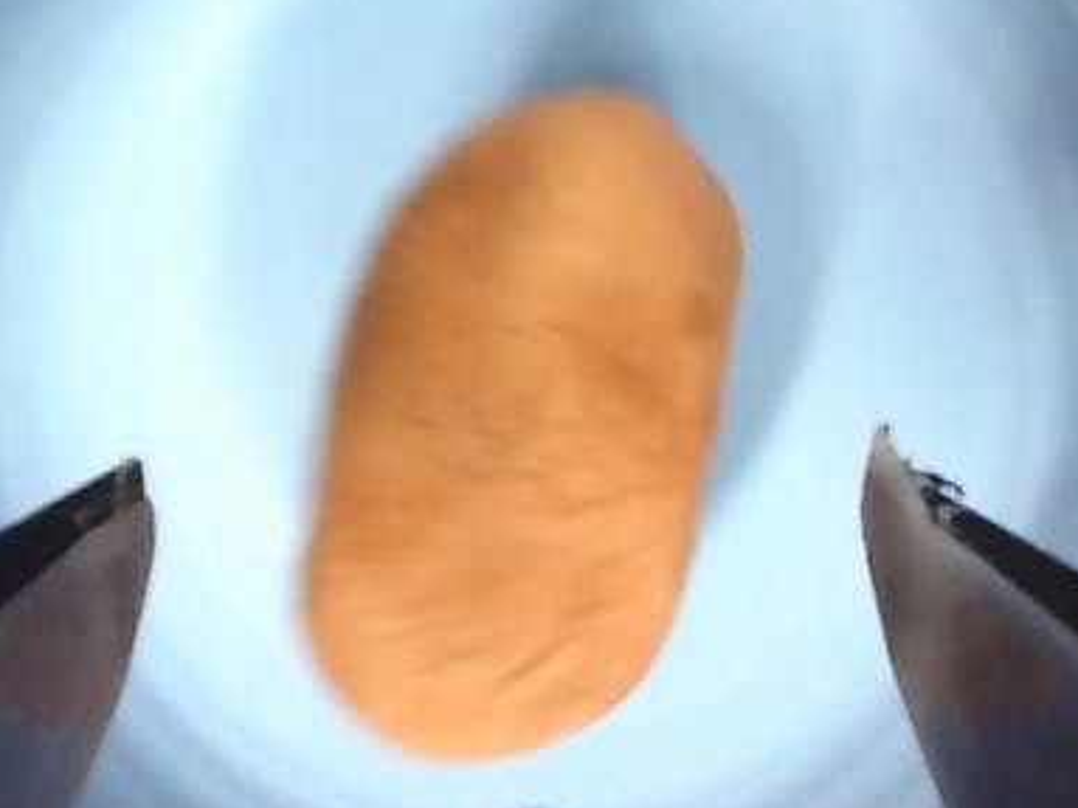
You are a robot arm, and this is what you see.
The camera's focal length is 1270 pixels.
1. In which direction, left or right, would the light blue plate at 156,1 need to slide to be horizontally centred in this wrist-camera image?
1: right
2: left
1: right
2. Is the orange-brown potato to the right of the light blue plate at 156,1 or to the left of it, in the image?
1: right
2: left
1: right
3. Looking at the gripper camera image, is the orange-brown potato narrower than 0.8 in?
1: No
2: Yes
1: No
4. Which way, up or down in the image, would the light blue plate at 156,1 have to slide to end up at the orange-brown potato?
1: up
2: down
2: down
